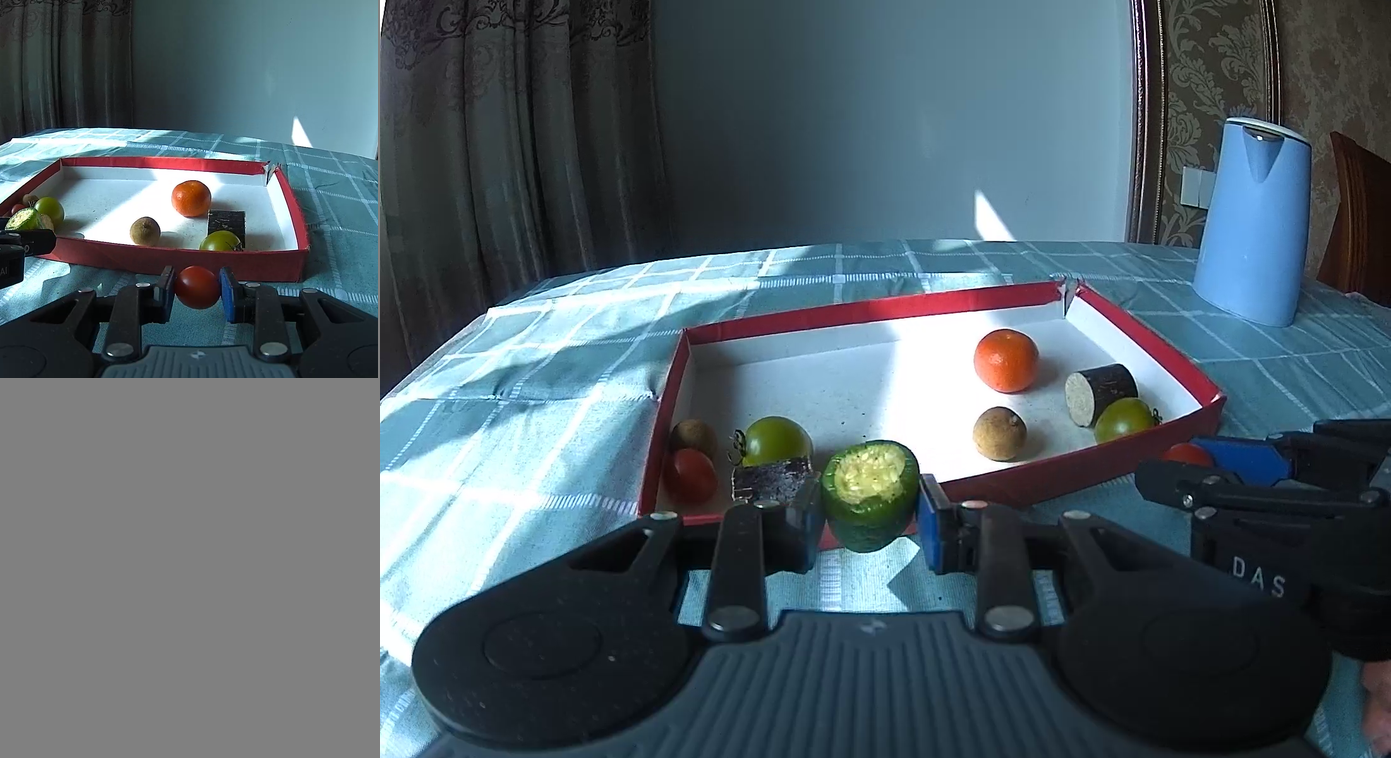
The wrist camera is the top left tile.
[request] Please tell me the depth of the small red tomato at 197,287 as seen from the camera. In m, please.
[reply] 0.118m.
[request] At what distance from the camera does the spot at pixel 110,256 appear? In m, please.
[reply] 0.204m.
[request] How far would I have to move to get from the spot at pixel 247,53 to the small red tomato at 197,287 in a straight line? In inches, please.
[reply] 44.3in.
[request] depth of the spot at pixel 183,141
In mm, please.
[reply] 584mm.
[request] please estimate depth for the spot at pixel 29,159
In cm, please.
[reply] 48.5cm.
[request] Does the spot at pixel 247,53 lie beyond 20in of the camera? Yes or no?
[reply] Yes.
